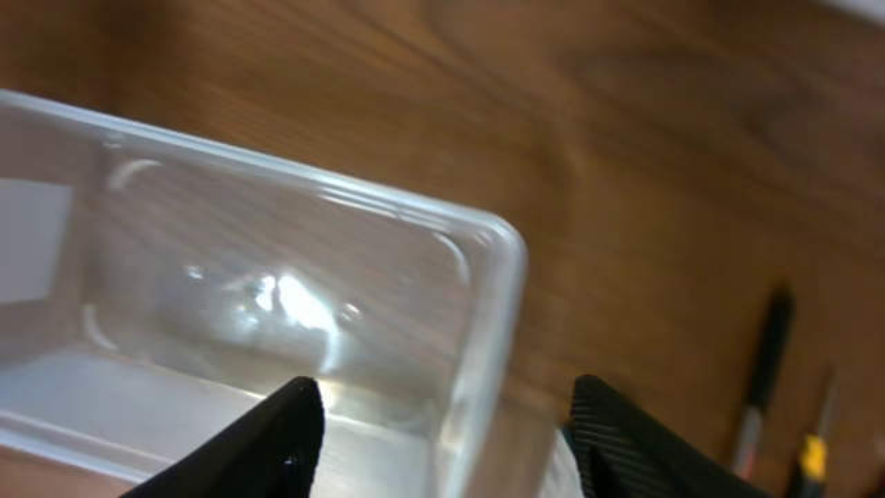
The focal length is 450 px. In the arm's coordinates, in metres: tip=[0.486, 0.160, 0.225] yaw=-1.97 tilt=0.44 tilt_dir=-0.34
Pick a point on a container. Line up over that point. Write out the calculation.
Container: at (219, 270)
Where the gripper would land: (449, 299)
Offset right in the picture ≈ -0.171 m
Offset up in the picture ≈ 0.020 m
Picture right, in the arm's axes = (cos(yaw), sin(yaw)) = (cos(-1.97), sin(-1.97)) = (-0.389, -0.921)
Picture up, in the arm's axes = (-sin(yaw), cos(yaw)) = (0.921, -0.389)
Move = offset right · picture right + offset up · picture up = -0.171 · (-0.389, -0.921) + 0.020 · (0.921, -0.389) = (0.085, 0.150) m
New position = tip + move = (0.486, 0.160) + (0.085, 0.150) = (0.571, 0.310) m
Length of the move = √(0.085² + 0.150²) = 0.172 m
Lined up before the move (within 0.02 m)? 0.172 ≥ 0.02, so no
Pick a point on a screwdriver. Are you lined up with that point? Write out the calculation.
Screwdriver: at (809, 472)
Where the gripper would land: (449, 299)
Offset right in the picture ≈ 0.250 m
Offset up in the picture ≈ -0.118 m
Picture right, in the arm's axes = (cos(yaw), sin(yaw)) = (cos(-1.97), sin(-1.97)) = (-0.389, -0.921)
Picture up, in the arm's axes = (-sin(yaw), cos(yaw)) = (0.921, -0.389)
Move = offset right · picture right + offset up · picture up = 0.250 · (-0.389, -0.921) + (-0.118) · (0.921, -0.389) = (-0.206, -0.184) m
New position = tip + move = (0.486, 0.160) + (-0.206, -0.184) = (0.280, -0.024) m
Length of the move = √((-0.206)² + (-0.184)²) = 0.276 m
Lined up (within 0.02 m)? 0.276 ≥ 0.02, so no
